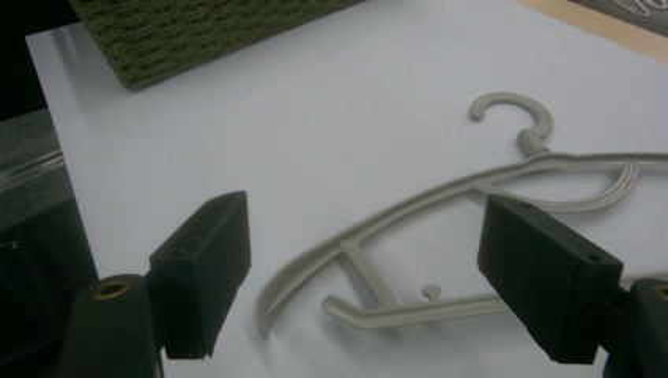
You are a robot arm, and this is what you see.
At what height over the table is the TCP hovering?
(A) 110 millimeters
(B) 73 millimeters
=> (A)
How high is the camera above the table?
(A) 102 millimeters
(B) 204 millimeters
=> (B)
